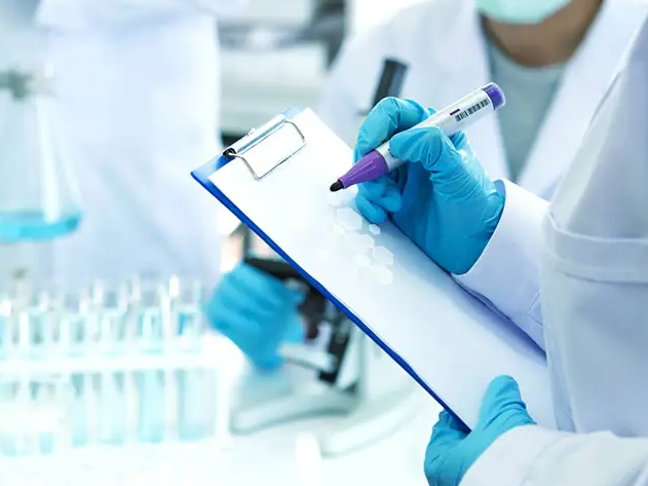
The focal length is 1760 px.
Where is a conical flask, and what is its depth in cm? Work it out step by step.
Pixel: (31, 172)
Edges: (27, 241), (35, 73)
Size in pixels = sqrt((35 - 27)^2 + (241 - 73)^2) = 168 px
Real size: about 15.6 cm
Depth = focal length * real size / size in pixels = 1760 * 15.6 / 168 = 163.4 cm
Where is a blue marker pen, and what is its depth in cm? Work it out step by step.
Pixel: (440, 119)
Edges: (331, 189), (501, 90)
Size in pixels = sqrt((501 - 331)^2 + (189 - 90)^2) = 197 px
Real size: about 13.6 cm
Depth = focal length * real size / size in pixels = 1760 * 13.6 / 197 = 121.5 cm
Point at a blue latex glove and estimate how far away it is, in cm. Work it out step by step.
Pixel: (429, 186)
Edges: (374, 108), (479, 256)
Size in pixels = sqrt((479 - 374)^2 + (256 - 108)^2) = 181 px
Real size: about 12.8 cm
Depth = focal length * real size / size in pixels = 1760 * 12.8 / 181 = 124.5 cm
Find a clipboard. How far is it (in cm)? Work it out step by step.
Pixel: (435, 345)
Edges: (232, 145), (546, 425)
Size in pixels = sqrt((546 - 232)^2 + (425 - 145)^2) = 421 px
Real size: about 28.1 cm
Depth = focal length * real size / size in pixels = 1760 * 28.1 / 421 = 117.5 cm
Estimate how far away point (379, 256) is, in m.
1.19
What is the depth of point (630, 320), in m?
1.04
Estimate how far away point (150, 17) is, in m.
1.95
